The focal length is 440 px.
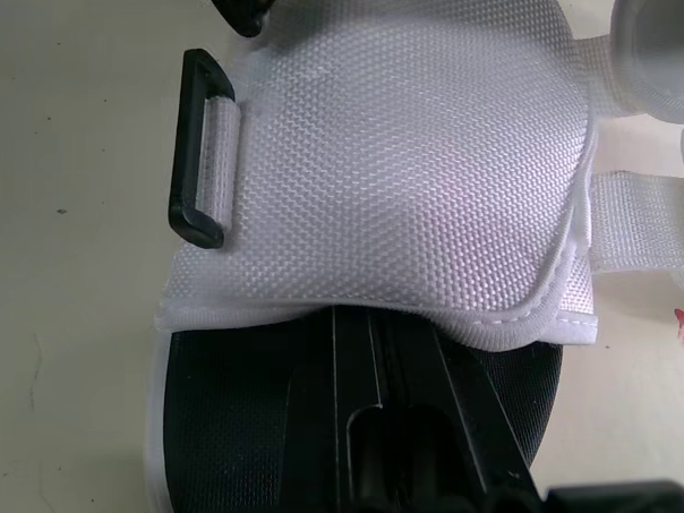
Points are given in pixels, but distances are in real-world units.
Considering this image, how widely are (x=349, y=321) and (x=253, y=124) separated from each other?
1.58 inches

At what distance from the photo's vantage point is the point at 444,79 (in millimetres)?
82

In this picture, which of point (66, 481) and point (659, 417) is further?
point (659, 417)

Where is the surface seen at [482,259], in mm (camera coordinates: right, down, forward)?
(23, 1, 71)

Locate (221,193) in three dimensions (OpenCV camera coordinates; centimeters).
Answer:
(-2.0, -1.0, 7.4)

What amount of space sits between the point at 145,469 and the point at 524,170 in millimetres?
95

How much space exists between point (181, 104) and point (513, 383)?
8.5 cm

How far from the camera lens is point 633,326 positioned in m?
0.133

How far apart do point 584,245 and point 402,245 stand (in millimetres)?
44

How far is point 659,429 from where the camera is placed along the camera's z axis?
0.124 m

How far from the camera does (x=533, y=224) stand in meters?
0.078

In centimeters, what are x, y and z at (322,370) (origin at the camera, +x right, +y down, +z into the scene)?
(-0.3, 1.7, 6.4)

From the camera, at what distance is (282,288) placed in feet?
0.230

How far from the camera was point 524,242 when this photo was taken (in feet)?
0.249

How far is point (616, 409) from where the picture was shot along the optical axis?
12.3 cm

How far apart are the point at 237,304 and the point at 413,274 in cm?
3.0

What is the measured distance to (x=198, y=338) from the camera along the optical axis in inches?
3.50

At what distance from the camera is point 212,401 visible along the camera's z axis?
3.45 inches

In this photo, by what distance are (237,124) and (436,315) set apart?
0.156 feet

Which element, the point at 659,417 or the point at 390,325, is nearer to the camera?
the point at 390,325

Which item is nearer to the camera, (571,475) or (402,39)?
(402,39)
